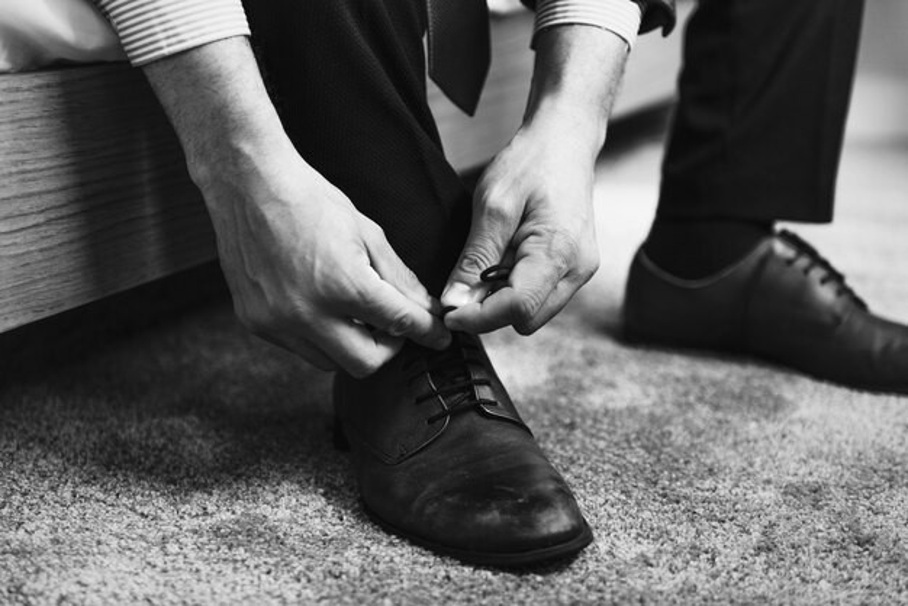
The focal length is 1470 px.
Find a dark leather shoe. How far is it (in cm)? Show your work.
Position in the image: (456, 461)
Opposite edges: (340, 374), (563, 557)
Span in pixels = √((563 - 340)² + (557 - 374)²) = 288 px
True span ≈ 19.0 cm
Distance from the camera = focal length · true span / span in pixels = 1470 · 19.0 / 288 = 97.0 cm
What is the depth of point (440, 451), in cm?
96.9
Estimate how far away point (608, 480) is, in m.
1.05
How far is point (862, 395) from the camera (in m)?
1.23
